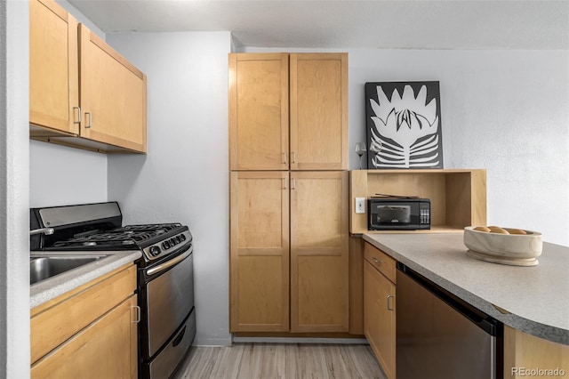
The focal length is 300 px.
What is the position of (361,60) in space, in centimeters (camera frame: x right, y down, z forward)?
(72, -122, 280)

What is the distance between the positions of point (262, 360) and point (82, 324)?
138 centimetres

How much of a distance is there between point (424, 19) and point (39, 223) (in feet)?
9.76

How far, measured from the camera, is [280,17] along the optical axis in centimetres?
224

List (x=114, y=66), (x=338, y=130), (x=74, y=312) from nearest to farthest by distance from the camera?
1. (x=74, y=312)
2. (x=114, y=66)
3. (x=338, y=130)

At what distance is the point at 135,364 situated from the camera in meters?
1.60

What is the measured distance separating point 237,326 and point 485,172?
2.29 meters

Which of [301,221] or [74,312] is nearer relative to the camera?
[74,312]

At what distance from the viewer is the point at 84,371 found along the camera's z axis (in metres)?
1.22

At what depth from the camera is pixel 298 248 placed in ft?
7.76

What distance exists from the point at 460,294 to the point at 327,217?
1.37 metres

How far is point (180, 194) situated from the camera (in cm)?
243

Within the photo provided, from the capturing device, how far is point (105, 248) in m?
1.62

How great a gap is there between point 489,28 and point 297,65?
5.28ft

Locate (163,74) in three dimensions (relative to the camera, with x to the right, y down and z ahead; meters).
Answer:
(-0.98, -0.93, 2.42)

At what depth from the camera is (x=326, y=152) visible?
2.36 m

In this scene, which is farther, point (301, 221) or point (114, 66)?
point (301, 221)

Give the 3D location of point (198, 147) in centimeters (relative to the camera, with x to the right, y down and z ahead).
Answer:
(-70, -34, 243)

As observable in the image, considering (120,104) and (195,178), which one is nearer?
(120,104)

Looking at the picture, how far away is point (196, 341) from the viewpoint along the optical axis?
240 cm

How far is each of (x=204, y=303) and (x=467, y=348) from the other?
1913mm

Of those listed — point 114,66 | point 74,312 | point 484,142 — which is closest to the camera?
point 74,312

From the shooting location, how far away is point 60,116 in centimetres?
148
